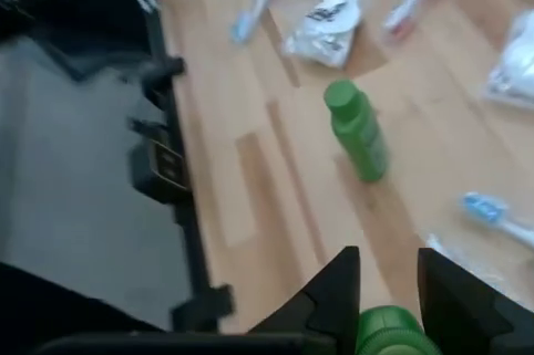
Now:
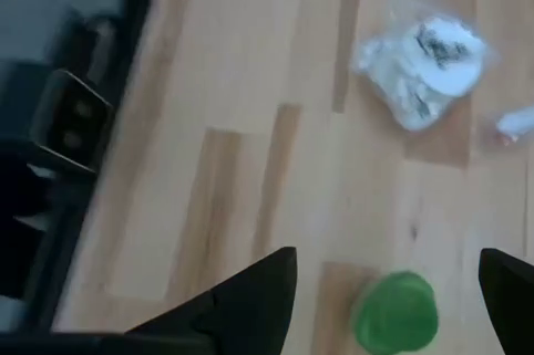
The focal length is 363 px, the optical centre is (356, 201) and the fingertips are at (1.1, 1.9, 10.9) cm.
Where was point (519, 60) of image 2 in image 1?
out of view
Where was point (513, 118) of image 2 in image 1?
[395, 13]
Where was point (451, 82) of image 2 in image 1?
[343, 23]
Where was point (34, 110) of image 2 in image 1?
[148, 160]
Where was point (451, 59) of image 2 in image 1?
[334, 13]
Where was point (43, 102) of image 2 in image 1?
[150, 155]
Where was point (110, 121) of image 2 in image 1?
[184, 164]
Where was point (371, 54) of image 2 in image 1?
[293, 42]
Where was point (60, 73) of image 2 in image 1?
[150, 141]
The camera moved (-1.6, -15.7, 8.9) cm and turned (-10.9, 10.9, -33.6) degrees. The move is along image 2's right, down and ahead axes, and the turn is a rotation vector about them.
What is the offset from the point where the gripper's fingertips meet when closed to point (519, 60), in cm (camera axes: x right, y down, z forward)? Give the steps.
Same point in image 1: out of view, so can't triangulate
Depth ≈ 27.2 cm
Right of the camera ≈ 12.3 cm
Down from the camera ≈ -10.7 cm
From the fingertips = (right, down, depth) - fingertips = (12.3, -10.7, 27.2) - (1.1, 1.9, 10.9) = (11.2, -12.6, 16.3) cm
Between the fingers? no
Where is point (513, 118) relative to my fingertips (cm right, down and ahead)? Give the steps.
Same point in image 1: (395, 13)
Lens distortion: small
With the camera's turn undone = (395, 13) rotated by (10.9, -10.9, 33.6) degrees = (457, -33)
Disparity in y = -33 - 118 = -151 px
Pixels from centre = -33 - 201 = -234 px
Depth = (focal length × move down - pixels from centre × move ahead) / disparity = (363 × (-15.7) - (-234) × 8.9) / (-151) = (-5699.1 - (-2082.6)) / (-151) = -3616.5 / (-151) = 24.0 cm
Right of the camera = (x - centre x) × depth / focal length = (513 - 356) × 24.0 / 363 = 10.4 cm
Down from the camera = (y - centre y) × depth / focal length = (118 - 201) × 24.0 / 363 = -5.5 cm
From the fingertips = (right, down, depth) - fingertips = (10.4, -5.5, 24.0) - (1.1, 1.9, 10.9) = (9.3, -7.4, 13.1) cm
Between the fingers? no
